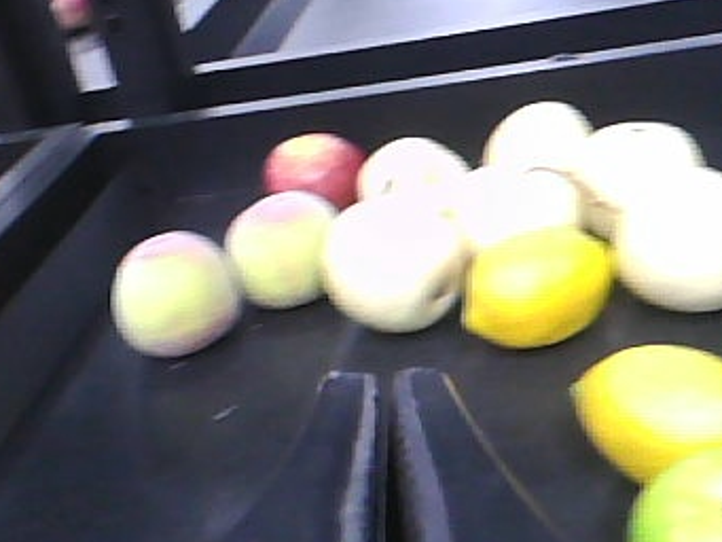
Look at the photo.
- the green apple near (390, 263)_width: 3.4 inches
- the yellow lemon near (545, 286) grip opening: 3.2 inches
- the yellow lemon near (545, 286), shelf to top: 2.2 inches
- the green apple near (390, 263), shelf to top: 2.9 inches
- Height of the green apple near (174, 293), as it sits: 2.5 inches
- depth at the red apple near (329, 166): 29.5 inches
